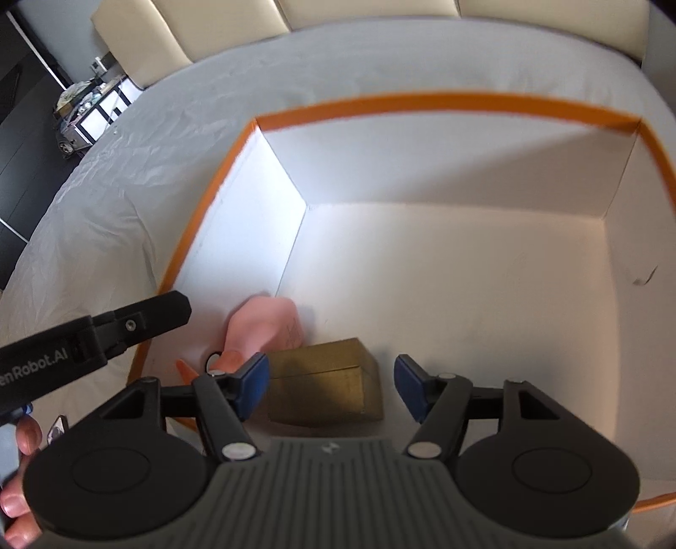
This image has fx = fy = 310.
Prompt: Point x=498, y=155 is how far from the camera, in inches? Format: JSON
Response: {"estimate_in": 7.6}

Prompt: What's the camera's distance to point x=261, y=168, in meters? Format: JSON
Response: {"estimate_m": 0.239}

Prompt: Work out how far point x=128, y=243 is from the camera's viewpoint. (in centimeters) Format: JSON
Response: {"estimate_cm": 41.3}

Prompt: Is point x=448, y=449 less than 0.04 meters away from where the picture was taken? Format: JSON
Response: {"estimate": false}

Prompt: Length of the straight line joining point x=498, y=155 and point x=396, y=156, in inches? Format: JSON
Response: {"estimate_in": 3.1}

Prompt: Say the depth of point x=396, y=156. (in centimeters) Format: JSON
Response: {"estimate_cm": 22.5}

